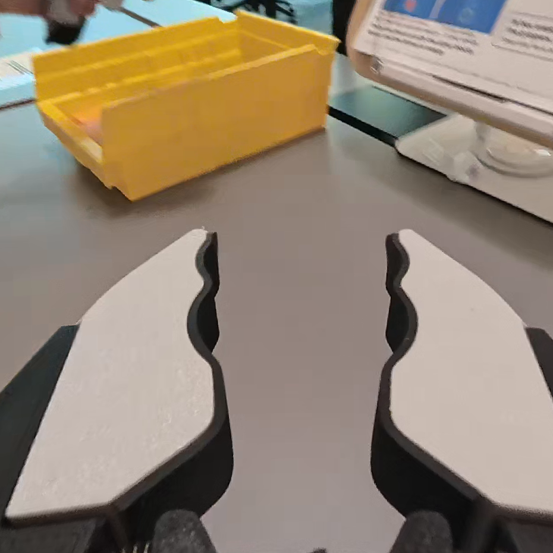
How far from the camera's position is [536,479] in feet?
0.211

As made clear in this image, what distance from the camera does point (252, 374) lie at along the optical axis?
1.050 ft

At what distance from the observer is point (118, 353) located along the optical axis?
0.088 meters

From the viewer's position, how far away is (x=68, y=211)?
1.590 ft

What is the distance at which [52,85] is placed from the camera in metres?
0.564

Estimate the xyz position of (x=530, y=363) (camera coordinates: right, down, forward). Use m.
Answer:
(0.044, 0.015, 0.082)

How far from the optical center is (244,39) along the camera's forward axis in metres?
0.667

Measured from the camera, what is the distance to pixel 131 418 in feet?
0.248

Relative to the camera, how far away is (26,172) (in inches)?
21.86

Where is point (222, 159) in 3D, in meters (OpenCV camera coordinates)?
(-0.058, -0.130, 0.525)

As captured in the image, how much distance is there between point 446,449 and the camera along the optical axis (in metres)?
0.069
